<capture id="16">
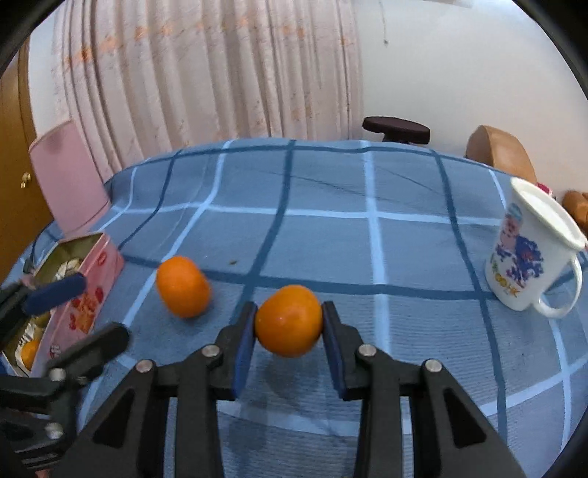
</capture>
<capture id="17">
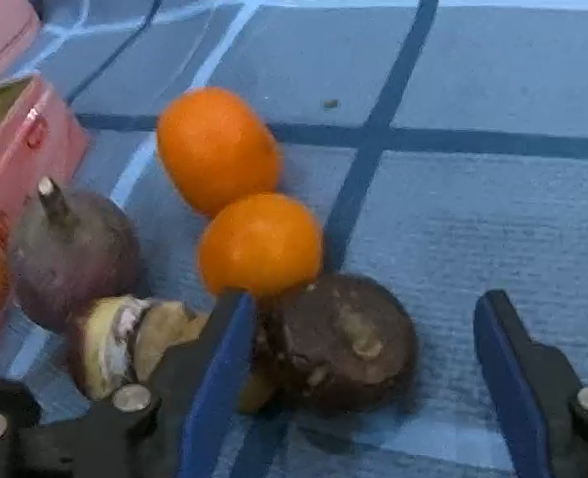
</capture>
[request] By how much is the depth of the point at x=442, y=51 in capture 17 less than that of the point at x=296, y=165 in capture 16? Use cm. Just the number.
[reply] 7.5
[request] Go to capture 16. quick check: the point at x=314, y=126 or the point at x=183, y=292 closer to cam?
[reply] point at x=183, y=292
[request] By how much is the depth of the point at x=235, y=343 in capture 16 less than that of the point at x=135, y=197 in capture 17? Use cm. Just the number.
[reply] 12.6
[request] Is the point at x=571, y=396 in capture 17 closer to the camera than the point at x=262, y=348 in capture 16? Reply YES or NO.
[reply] YES
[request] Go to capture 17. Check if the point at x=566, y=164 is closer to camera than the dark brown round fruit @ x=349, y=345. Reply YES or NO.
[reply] NO
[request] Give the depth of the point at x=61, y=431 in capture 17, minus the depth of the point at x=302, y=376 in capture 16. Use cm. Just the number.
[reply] -4.4
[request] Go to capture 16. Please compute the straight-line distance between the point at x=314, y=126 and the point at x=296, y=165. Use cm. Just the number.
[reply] 166.2
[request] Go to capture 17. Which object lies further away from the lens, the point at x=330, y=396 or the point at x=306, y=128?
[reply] point at x=306, y=128
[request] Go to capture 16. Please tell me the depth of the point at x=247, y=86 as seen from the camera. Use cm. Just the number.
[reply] 103.4
